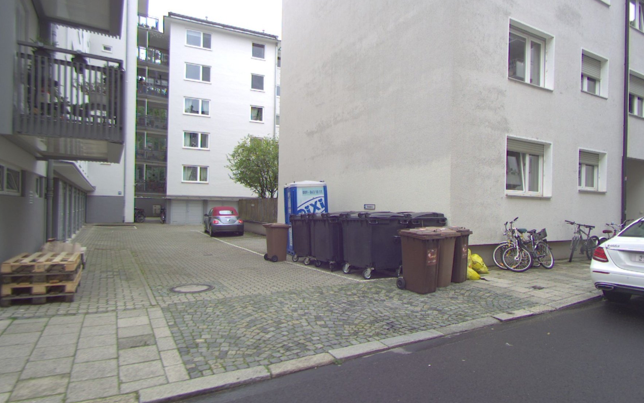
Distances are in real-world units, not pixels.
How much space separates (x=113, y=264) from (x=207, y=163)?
23.8m

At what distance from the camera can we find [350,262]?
26.3 feet

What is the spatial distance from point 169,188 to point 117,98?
86.7 feet

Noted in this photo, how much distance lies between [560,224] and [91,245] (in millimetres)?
15242

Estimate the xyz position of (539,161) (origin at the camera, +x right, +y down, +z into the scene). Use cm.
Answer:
(613, -109, 1022)

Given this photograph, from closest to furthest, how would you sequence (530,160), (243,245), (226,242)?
(530,160)
(243,245)
(226,242)

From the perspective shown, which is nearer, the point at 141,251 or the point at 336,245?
the point at 336,245

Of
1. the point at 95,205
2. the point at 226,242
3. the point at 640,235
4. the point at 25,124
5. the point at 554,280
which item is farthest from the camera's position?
the point at 95,205

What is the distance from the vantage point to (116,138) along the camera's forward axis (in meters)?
5.35

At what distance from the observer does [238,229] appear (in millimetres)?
19299

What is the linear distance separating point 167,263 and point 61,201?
711cm

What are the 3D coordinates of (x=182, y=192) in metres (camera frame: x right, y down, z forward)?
(-11.84, -0.71, 30.30)

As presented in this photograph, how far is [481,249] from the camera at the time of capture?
8.81 metres

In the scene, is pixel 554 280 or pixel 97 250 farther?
pixel 97 250

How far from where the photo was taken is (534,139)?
9.84m

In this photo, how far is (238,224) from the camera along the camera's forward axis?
18753 millimetres

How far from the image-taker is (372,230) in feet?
23.9

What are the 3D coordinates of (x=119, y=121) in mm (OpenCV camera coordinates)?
(-3013, -1139, 5329)

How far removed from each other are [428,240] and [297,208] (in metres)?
5.59

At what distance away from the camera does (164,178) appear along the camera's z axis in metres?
32.4

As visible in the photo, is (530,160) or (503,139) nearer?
(503,139)

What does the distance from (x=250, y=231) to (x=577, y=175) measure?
1478cm

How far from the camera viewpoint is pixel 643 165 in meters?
13.7
